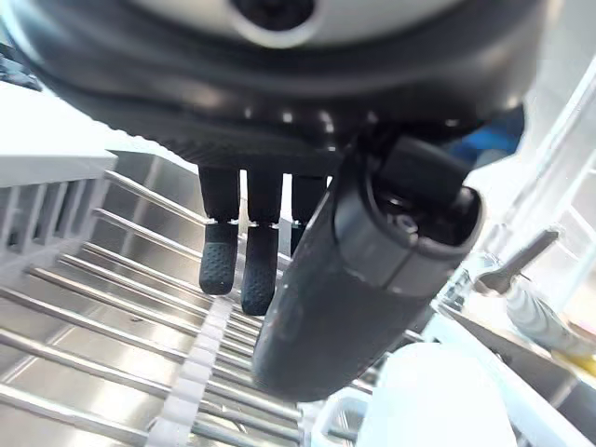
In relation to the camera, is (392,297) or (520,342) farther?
(520,342)

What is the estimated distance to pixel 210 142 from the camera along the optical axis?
0.062m

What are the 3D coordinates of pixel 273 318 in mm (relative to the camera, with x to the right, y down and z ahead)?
(-11, 25, 82)

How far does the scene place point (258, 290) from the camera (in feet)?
0.444

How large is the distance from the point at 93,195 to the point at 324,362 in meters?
0.255

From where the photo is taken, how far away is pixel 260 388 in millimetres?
92

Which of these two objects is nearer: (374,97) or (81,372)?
(374,97)

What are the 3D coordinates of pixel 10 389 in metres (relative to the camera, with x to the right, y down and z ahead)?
(-0.116, 0.060, 0.106)

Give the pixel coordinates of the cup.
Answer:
[439, 400]

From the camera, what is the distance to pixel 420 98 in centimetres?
4.8

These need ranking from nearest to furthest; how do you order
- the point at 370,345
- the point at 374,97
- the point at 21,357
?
1. the point at 374,97
2. the point at 370,345
3. the point at 21,357

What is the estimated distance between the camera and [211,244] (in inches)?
5.50

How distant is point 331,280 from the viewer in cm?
6.2

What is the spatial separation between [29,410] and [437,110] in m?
0.161

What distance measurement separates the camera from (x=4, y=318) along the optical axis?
154mm

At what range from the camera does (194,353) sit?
180mm

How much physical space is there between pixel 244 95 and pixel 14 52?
41 mm

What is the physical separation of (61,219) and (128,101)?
0.722 feet
